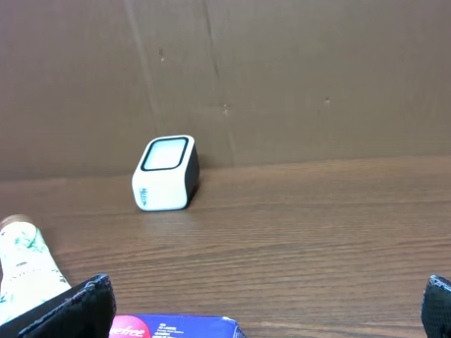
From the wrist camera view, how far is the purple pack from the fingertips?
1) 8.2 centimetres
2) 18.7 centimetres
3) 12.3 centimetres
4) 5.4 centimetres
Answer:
2)
